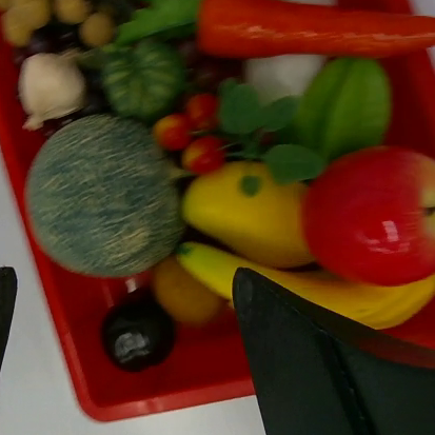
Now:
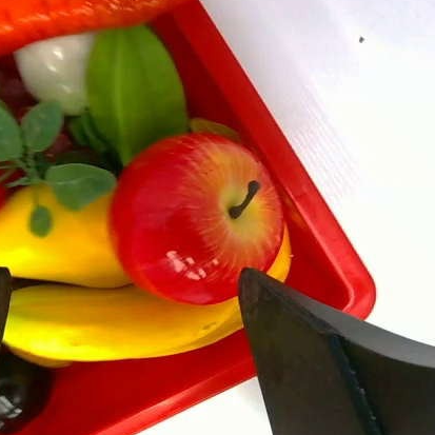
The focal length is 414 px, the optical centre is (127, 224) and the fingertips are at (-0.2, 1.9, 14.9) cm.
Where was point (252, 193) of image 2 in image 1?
out of view
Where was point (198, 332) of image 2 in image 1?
[352, 313]
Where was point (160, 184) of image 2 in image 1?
[378, 173]
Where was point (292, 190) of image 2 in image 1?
out of view
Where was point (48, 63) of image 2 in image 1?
[280, 75]
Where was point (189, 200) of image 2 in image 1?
[401, 189]
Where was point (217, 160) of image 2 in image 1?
[427, 166]
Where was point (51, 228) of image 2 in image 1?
[254, 194]
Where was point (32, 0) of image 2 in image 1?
[304, 22]
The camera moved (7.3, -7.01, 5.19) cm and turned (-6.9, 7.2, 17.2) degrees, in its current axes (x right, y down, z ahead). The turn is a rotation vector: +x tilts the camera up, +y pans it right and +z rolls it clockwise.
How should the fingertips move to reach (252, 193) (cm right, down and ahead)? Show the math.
In image 1: out of view, so can't triangulate
Depth by eye ≈ 16.7 cm
Right of the camera = (x - centre x) · depth / focal length = (252 - 127) · 16.7 / 414 = 5.0 cm
Down from the camera = (y - centre y) · depth / focal length = (193 - 224) · 16.7 / 414 = -1.3 cm
Offset = (right, down, depth) - fingertips = (5.0, -1.3, 16.7) - (-0.2, 1.9, 14.9) = (5.2, -3.2, 1.8) cm
Would closing now pinch that exact spot? no
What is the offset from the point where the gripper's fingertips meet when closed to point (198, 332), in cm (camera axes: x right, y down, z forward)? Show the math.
In image 1: (352, 313)
Lens distortion: small
With the camera's turn undone = (352, 313) rotated by (6.9, -7.2, -17.2) degrees = (295, 201)
Parallax in y = 201 - 332 = -131 px
Pixels from centre = 201 - 224 = -23 px
Depth = (focal length · move down - pixels from centre · move ahead) / parallax = (414 · (-7.01) - (-23) · 5.19) / (-131) = (-2902.14 - (-119.37)) / (-131) = -2782.77 / (-131) = 21.2 cm
Right of the camera = (x - centre x) · depth / focal length = (198 - 127) · 21.2 / 414 = 3.6 cm
Down from the camera = (y - centre y) · depth / focal length = (332 - 224) · 21.2 / 414 = 5.5 cm
Offset = (right, down, depth) - fingertips = (3.6, 5.5, 21.2) - (-0.2, 1.9, 14.9) = (3.8, 3.6, 6.3) cm
Would closing now pinch that exact spot? no
